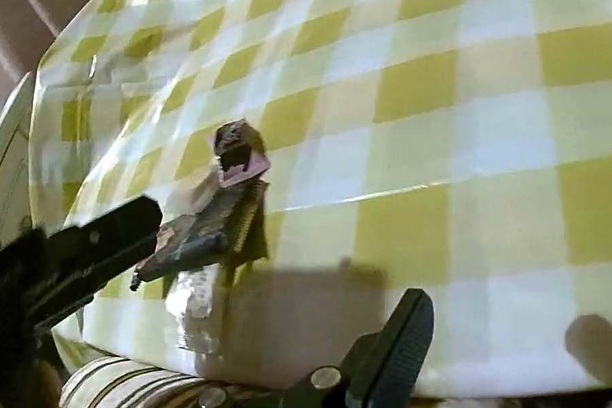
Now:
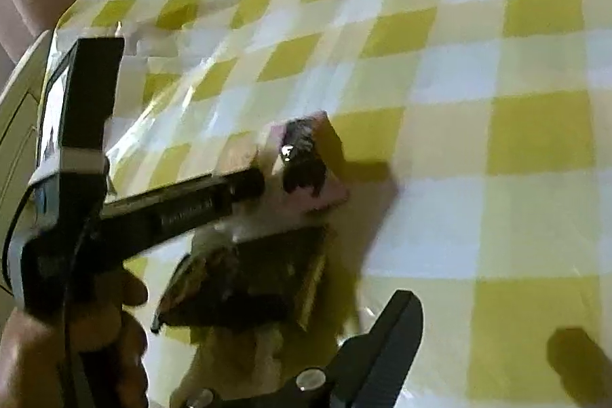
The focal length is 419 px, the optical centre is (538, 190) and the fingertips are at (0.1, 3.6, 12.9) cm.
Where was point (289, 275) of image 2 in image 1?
[227, 218]
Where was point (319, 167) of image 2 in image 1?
[246, 149]
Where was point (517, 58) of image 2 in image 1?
[405, 35]
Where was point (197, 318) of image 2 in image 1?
[164, 267]
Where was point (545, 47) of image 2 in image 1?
[428, 23]
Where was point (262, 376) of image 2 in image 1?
[210, 302]
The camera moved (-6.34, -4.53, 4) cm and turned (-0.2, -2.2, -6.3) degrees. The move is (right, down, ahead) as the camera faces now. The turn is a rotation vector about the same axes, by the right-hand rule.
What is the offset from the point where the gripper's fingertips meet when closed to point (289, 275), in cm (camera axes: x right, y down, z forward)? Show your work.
Same point in image 1: (227, 218)
Lens distortion: too large to triangulate
Depth by eye: about 17.1 cm
Right of the camera: about -11.8 cm
Down from the camera: about 4.0 cm
From the fingertips = (right, down, depth) - fingertips = (-11.8, 4.0, 17.1) - (0.1, 3.6, 12.9) = (-11.9, 0.4, 4.2) cm
Between the fingers? no
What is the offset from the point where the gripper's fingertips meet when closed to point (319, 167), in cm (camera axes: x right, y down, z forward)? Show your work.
Same point in image 1: (246, 149)
Lens distortion: too large to triangulate
Depth by eye: about 20.6 cm
Right of the camera: about -11.9 cm
Down from the camera: about -1.3 cm
From the fingertips = (right, down, depth) - fingertips = (-11.9, -1.3, 20.6) - (0.1, 3.6, 12.9) = (-12.0, -4.9, 7.7) cm
Between the fingers? no
